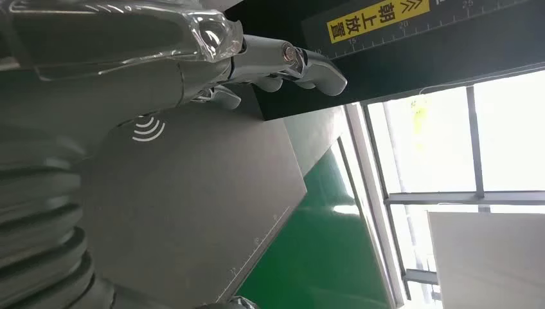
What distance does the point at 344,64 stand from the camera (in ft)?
0.92
